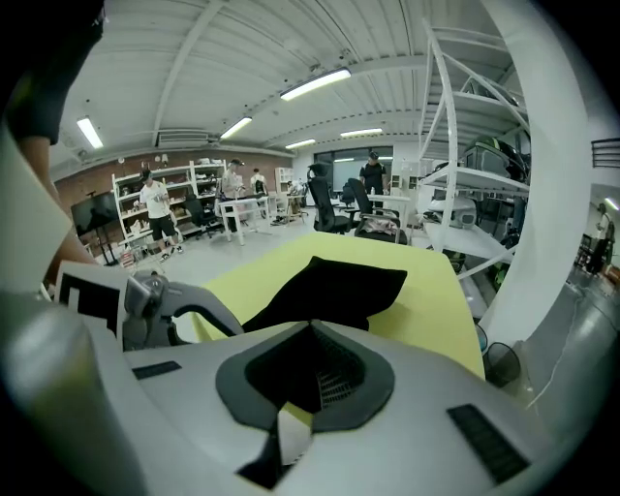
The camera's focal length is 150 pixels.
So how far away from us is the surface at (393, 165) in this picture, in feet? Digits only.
14.0
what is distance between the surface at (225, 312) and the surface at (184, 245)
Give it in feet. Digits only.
12.4
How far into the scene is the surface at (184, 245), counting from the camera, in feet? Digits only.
8.9
